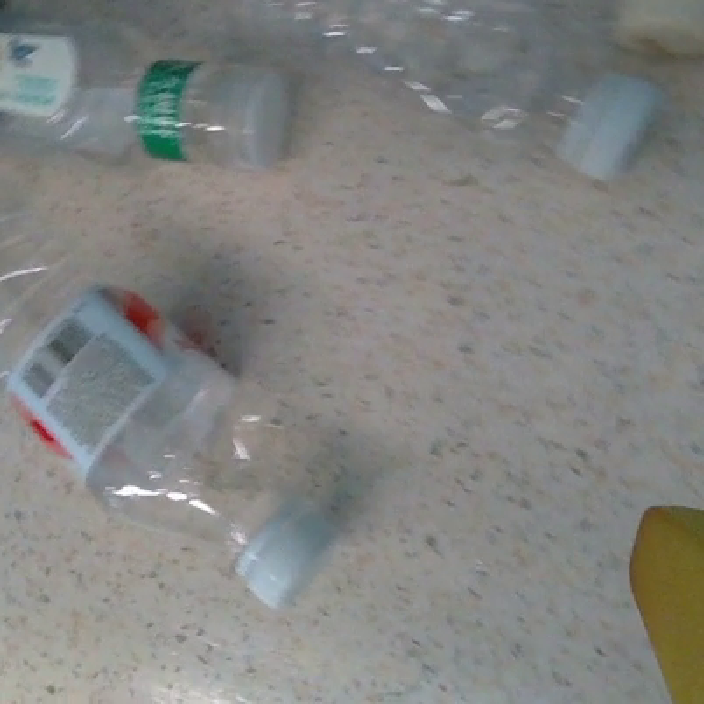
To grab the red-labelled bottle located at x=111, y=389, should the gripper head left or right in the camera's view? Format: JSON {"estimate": "left"}
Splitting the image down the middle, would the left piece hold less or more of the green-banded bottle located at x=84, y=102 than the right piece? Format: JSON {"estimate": "more"}
